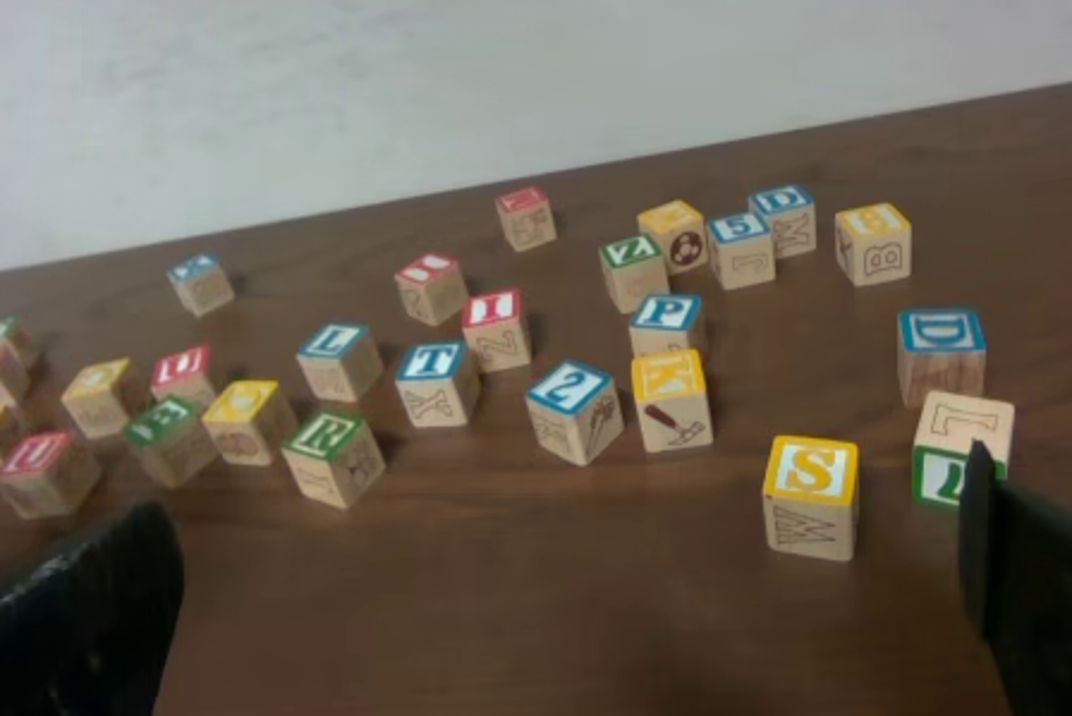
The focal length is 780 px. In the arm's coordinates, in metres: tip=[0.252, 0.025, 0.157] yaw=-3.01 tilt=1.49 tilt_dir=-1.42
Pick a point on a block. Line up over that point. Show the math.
Block: pixel (814, 465)
Going straight down, the gripper lands: below the picture
Offset right in the picture: about 0.063 m
Offset up in the picture: about 0.145 m
Picture right, in the arm's axes = (cos(yaw), sin(yaw)) = (cos(-3.01), sin(-3.01)) = (-0.991, -0.131)
Picture up, in the arm's axes = (-sin(yaw), cos(yaw)) = (0.131, -0.991)
Move = offset right * picture right + offset up * picture up = 0.063 * (-0.991, -0.131) + 0.145 * (0.131, -0.991) = (-0.043, -0.152) m
Goal = tip + move = (0.252, 0.025) + (-0.043, -0.152) = (0.209, -0.127) m
Length of the move = sqrt((-0.043)^2 + (-0.152)^2) = 0.158 m
Lined up before moving (within 0.02 m)? 0.158 >= 0.02, so no
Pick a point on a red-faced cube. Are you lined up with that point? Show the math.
Red-faced cube: pixel (496, 331)
Going straight down, the gripper lands: below the picture
Offset right in the picture: about -0.066 m
Offset up in the picture: about 0.273 m
Picture right, in the arm's axes = (cos(yaw), sin(yaw)) = (cos(-3.01), sin(-3.01)) = (-0.991, -0.131)
Picture up, in the arm's axes = (-sin(yaw), cos(yaw)) = (0.131, -0.991)
Move = offset right * picture right + offset up * picture up = -0.066 * (-0.991, -0.131) + 0.273 * (0.131, -0.991) = (0.101, -0.262) m
Goal = tip + move = (0.252, 0.025) + (0.101, -0.262) = (0.353, -0.237) m
Length of the move = sqrt(0.101^2 + (-0.262)^2) = 0.281 m
Lined up (within 0.02 m)? 0.281 >= 0.02, so no
